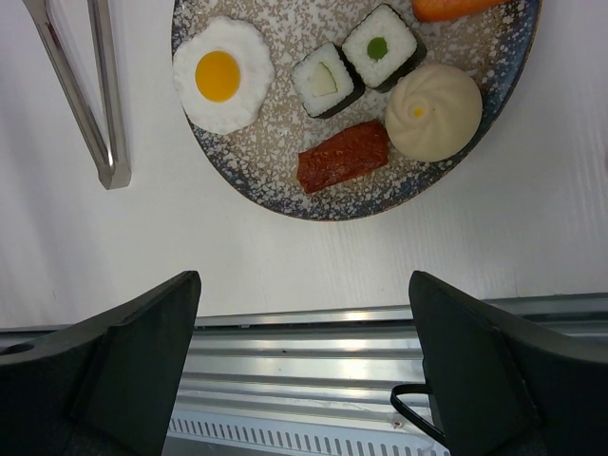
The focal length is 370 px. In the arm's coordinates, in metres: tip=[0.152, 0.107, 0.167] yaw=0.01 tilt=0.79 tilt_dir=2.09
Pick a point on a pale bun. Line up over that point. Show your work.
Pale bun: at (434, 112)
Where the gripper would land: (395, 219)
Error right in the image ~ 0.032 m
Error up in the image ~ 0.074 m
Image right, in the arm's axes = (cos(yaw), sin(yaw)) = (cos(0.01), sin(0.01)) = (1.000, 0.010)
Image up, in the arm's axes = (-sin(yaw), cos(yaw)) = (-0.010, 1.000)
Move = error right * image right + error up * image up = 0.032 * (1.000, 0.010) + 0.074 * (-0.010, 1.000) = (0.031, 0.074) m
New position = tip + move = (0.152, 0.107) + (0.031, 0.074) = (0.183, 0.181) m
Distance to move = sqrt(0.031**2 + 0.074**2) = 0.080 m
Already lined up (within 0.02 m)? 0.080 >= 0.02, so no
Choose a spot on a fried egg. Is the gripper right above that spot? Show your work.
Fried egg: at (220, 74)
Where the gripper would land: (395, 219)
Error right in the image ~ -0.141 m
Error up in the image ~ 0.115 m
Image right, in the arm's axes = (cos(yaw), sin(yaw)) = (cos(0.01), sin(0.01)) = (1.000, 0.010)
Image up, in the arm's axes = (-sin(yaw), cos(yaw)) = (-0.010, 1.000)
Move = error right * image right + error up * image up = -0.141 * (1.000, 0.010) + 0.115 * (-0.010, 1.000) = (-0.142, 0.114) m
New position = tip + move = (0.152, 0.107) + (-0.142, 0.114) = (0.010, 0.221) m
Distance to move = sqrt((-0.142)**2 + 0.114**2) = 0.182 m
Lined up (within 0.02 m)? 0.182 >= 0.02, so no
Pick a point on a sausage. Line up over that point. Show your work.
Sausage: at (344, 157)
Where the gripper would land: (395, 219)
Error right in the image ~ -0.033 m
Error up in the image ~ 0.048 m
Image right, in the arm's axes = (cos(yaw), sin(yaw)) = (cos(0.01), sin(0.01)) = (1.000, 0.010)
Image up, in the arm's axes = (-sin(yaw), cos(yaw)) = (-0.010, 1.000)
Move = error right * image right + error up * image up = -0.033 * (1.000, 0.010) + 0.048 * (-0.010, 1.000) = (-0.033, 0.048) m
New position = tip + move = (0.152, 0.107) + (-0.033, 0.048) = (0.119, 0.155) m
Distance to move = sqrt((-0.033)**2 + 0.048**2) = 0.058 m
Already lined up (within 0.02 m)? 0.058 >= 0.02, so no
